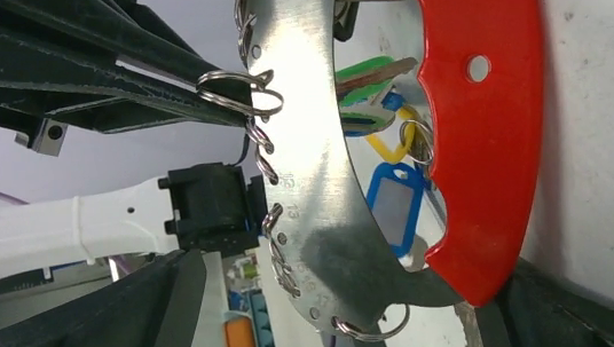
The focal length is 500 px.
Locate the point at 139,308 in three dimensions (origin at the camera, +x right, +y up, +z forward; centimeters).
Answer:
(-3.4, -2.8, 10.3)

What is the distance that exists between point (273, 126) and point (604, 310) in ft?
0.301

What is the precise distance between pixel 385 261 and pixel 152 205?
1.289 feet

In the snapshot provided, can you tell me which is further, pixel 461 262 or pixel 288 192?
pixel 288 192

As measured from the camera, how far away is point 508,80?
0.351 ft

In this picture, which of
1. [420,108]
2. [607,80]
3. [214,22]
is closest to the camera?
[607,80]

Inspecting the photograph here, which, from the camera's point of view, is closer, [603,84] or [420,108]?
[603,84]

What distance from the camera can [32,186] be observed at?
769mm

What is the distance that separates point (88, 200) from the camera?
1.572 feet

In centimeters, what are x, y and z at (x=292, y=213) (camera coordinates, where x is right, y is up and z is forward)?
(-0.4, -1.1, 14.1)

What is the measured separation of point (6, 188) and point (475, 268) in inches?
31.48

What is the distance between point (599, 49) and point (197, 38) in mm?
665

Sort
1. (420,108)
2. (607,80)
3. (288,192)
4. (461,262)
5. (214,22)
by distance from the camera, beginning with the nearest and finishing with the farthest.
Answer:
(607,80) → (461,262) → (288,192) → (420,108) → (214,22)

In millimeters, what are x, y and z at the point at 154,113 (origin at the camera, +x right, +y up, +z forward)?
(-59, 23, 199)

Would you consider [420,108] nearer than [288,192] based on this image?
No

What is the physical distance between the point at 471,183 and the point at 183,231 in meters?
0.400

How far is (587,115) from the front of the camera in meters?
0.098

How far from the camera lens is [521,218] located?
0.367 ft

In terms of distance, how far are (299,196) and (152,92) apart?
5.9cm

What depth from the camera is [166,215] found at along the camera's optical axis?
48.5cm

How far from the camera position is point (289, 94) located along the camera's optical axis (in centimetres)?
13.6

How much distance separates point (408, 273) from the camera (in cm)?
13.1

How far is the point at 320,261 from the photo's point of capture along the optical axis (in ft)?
0.458
